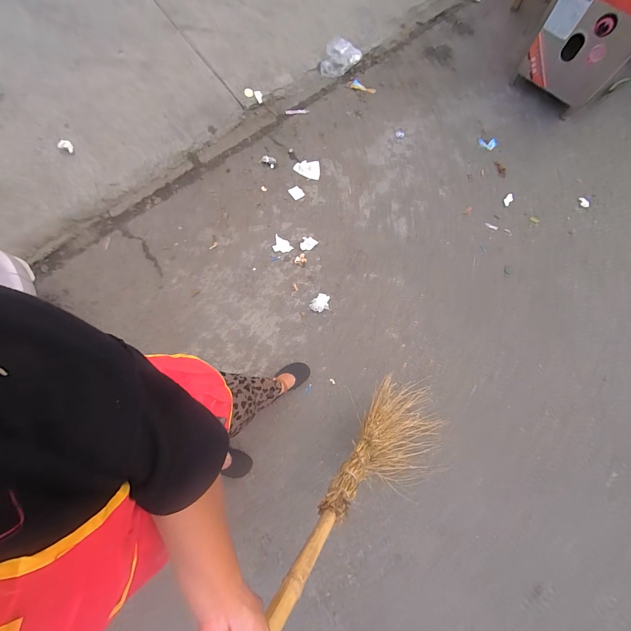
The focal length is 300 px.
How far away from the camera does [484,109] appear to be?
164.9cm

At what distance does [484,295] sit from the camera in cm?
130.5

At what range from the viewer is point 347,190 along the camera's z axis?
4.990 ft

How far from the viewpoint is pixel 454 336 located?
1260 mm

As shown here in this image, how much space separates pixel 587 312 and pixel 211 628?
5.438 feet

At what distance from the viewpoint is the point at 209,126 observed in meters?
1.56

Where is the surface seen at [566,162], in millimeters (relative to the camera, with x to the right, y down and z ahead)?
(1276, -777, 1528)

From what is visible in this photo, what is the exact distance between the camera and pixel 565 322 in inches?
50.47

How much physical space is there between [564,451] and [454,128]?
158.4 centimetres

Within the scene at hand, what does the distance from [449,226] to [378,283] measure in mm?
464

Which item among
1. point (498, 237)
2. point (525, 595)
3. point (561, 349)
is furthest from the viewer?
point (498, 237)

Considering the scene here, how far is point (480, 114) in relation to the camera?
64.64 inches

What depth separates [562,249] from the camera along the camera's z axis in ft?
4.53

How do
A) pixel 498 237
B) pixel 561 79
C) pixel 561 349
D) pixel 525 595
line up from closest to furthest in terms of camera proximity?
pixel 525 595, pixel 561 349, pixel 498 237, pixel 561 79

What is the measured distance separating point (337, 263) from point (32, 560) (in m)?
1.34

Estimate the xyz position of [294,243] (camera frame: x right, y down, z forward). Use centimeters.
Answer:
(-10.2, -34.4, 143.4)

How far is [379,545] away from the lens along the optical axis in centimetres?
102.6

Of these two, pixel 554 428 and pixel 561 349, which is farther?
pixel 561 349

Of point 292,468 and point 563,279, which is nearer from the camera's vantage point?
point 292,468

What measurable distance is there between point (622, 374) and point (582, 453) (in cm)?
38.7

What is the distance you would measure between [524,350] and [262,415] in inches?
42.60

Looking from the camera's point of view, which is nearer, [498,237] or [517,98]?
[498,237]

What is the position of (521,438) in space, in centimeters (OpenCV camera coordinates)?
(76.8, 45.7, 111.9)
